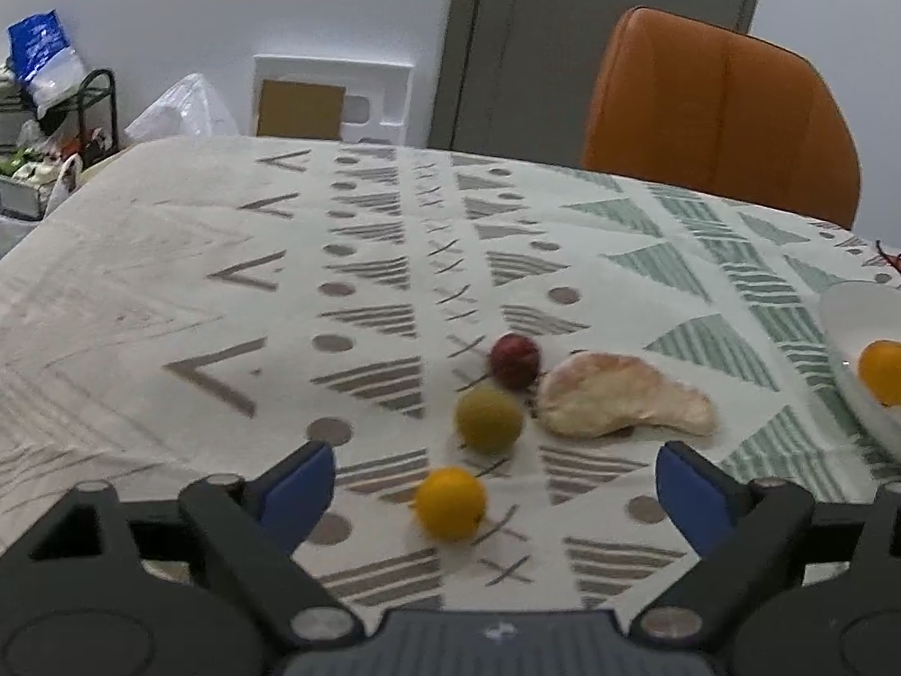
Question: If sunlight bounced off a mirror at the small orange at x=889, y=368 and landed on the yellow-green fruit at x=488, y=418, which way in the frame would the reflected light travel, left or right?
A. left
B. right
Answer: A

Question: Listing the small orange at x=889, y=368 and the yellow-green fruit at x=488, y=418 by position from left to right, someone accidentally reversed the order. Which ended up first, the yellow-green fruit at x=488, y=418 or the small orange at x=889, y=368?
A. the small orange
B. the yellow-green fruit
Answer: A

